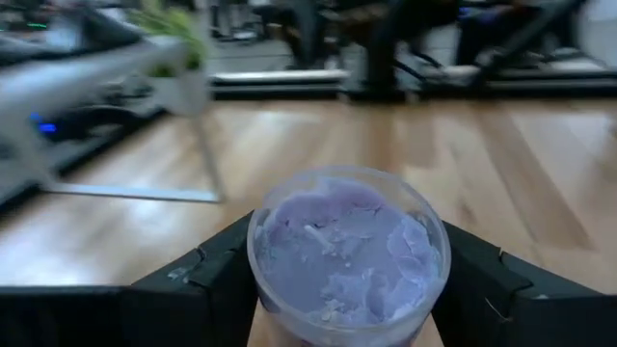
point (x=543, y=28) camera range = 428 mm.
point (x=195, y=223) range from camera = 287 mm.
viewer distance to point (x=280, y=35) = 336 mm.
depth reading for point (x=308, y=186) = 98 mm.
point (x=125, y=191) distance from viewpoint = 345 mm.
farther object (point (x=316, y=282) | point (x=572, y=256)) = Point (x=572, y=256).
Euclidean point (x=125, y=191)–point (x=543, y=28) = 580 mm.
